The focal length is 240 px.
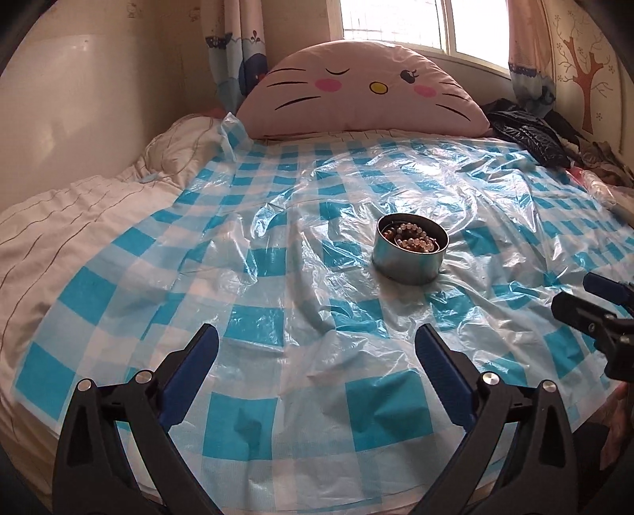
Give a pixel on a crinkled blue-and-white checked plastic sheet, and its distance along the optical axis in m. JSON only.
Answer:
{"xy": [253, 277], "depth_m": 0.299}

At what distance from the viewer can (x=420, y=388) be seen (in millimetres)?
151

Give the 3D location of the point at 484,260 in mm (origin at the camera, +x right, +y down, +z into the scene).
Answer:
(247, 3, 294)

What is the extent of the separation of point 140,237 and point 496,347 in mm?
447

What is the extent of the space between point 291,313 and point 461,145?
0.886 meters

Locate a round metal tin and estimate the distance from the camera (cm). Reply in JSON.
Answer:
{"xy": [410, 263], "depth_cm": 26.9}

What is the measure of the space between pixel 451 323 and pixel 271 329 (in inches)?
7.42

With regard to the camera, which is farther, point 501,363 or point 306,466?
point 501,363

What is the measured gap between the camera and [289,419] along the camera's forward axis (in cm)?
14.5

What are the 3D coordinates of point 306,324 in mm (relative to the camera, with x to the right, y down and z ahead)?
(-9, 66, 235)

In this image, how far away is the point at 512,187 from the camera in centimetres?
44.9

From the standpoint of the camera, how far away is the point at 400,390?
0.154m

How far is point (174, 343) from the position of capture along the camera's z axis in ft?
0.604

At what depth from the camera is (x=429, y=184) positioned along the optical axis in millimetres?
500

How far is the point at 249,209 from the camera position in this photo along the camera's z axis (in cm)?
42.8

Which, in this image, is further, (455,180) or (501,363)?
(455,180)

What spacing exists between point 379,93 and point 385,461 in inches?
40.49

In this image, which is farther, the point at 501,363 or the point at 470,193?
the point at 470,193

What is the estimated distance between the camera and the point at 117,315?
0.599 feet
